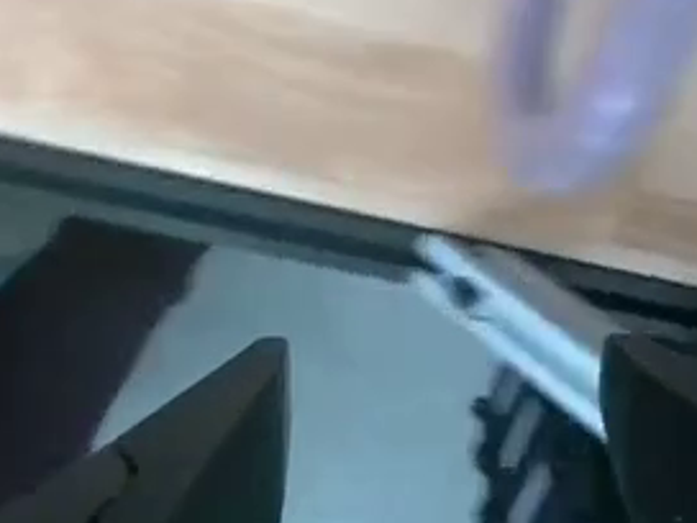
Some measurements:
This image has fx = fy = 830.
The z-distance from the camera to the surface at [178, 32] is 22 centimeters.
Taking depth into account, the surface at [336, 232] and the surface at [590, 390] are 9 centimeters apart.
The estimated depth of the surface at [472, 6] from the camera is 21 centimeters.
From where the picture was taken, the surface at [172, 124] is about 24 centimeters away.
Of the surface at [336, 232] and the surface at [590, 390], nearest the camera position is the surface at [590, 390].
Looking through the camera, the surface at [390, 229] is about 25 centimeters away.
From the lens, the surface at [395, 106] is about 23 centimeters away.
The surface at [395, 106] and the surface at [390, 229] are 4 centimeters apart.
